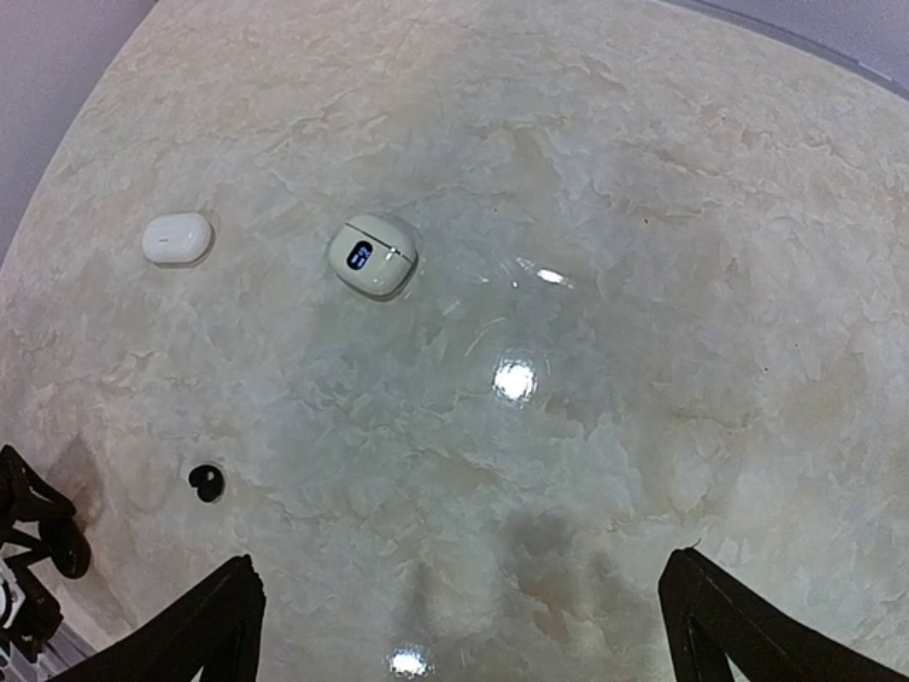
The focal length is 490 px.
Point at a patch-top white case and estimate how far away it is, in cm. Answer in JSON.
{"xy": [372, 255], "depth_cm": 28.9}
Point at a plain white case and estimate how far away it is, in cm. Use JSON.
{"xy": [178, 237], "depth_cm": 32.2}
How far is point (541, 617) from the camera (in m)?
0.25
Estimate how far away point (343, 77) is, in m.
0.36
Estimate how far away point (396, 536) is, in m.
0.27
